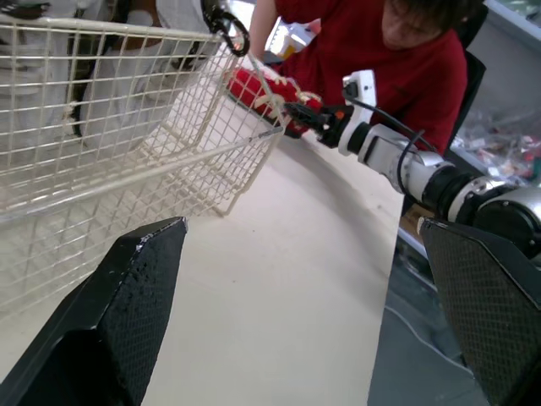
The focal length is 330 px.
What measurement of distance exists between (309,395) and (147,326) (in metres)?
0.185

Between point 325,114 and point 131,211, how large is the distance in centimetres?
31.2

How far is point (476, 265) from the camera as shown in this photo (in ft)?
0.243

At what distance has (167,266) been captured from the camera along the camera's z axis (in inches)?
3.29

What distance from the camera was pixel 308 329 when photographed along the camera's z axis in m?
0.260

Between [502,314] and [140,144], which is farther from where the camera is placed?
[140,144]

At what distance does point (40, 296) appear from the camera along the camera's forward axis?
0.599ft

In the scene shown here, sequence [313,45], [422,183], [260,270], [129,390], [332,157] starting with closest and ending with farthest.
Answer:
[129,390] → [260,270] → [422,183] → [332,157] → [313,45]

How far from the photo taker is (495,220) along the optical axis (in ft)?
1.012

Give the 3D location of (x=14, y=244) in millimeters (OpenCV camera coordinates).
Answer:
(-152, 26, 192)

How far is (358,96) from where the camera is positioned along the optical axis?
1.465 ft

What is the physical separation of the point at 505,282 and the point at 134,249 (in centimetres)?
7.6

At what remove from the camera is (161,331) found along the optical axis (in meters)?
0.079

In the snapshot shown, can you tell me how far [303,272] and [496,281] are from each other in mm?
247

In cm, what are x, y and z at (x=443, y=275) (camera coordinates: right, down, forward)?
(4.6, 2.0, 8.9)

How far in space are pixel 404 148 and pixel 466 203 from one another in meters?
0.105

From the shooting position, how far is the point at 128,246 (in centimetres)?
7.2

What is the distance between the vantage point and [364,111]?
1.485ft

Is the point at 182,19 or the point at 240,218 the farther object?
the point at 240,218

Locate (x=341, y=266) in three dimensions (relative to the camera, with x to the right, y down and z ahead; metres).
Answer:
(0.071, 0.068, 0.347)

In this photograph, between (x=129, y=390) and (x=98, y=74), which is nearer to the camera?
(x=129, y=390)

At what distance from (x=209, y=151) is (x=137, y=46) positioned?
7.3cm

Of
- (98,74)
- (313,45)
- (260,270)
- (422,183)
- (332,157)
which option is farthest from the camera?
(313,45)
